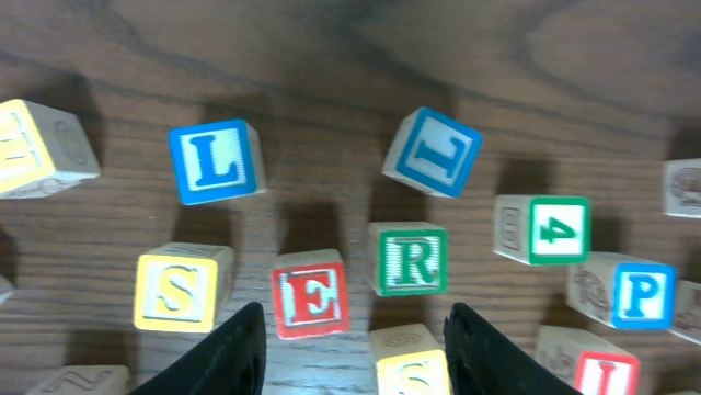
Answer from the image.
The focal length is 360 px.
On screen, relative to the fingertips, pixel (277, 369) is lower.
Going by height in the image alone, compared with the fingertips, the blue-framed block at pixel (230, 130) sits higher.
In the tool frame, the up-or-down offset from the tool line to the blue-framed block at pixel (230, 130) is 0.034 m up.
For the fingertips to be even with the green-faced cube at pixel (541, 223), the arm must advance 0.065 m.
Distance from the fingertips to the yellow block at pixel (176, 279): 0.082 m.
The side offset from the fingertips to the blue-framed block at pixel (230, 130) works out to 0.048 m to the left.
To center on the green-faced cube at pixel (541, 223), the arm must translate right.
